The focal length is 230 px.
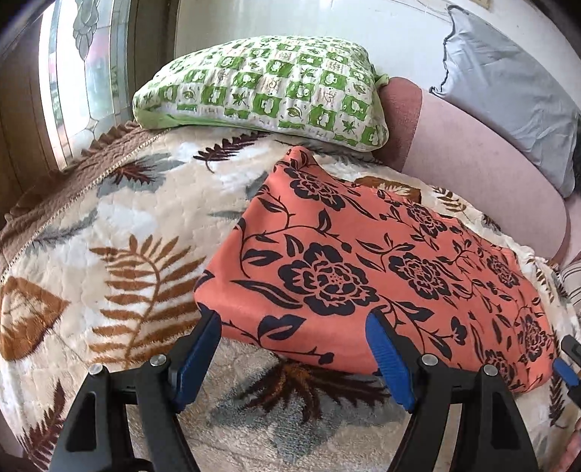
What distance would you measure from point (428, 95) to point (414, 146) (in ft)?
0.562

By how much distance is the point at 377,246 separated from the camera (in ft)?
0.732

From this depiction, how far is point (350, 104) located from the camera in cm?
33.5

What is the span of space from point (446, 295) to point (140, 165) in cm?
44.5

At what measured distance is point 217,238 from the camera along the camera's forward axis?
229mm

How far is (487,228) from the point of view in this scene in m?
0.379

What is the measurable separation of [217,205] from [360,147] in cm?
27.4

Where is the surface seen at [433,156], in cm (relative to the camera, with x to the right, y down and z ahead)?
(31.8, -18.3, 42.9)

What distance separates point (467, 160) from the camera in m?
0.401

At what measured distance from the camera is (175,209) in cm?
24.7

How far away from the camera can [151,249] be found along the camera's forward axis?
0.201 metres

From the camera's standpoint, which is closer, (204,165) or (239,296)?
(239,296)

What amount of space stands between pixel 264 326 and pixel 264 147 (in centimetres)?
31.2

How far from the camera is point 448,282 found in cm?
20.6

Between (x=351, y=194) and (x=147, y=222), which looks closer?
(x=147, y=222)

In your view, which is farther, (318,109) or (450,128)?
(450,128)

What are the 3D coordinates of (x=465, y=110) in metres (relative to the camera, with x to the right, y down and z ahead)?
(0.470, -0.353, 0.425)
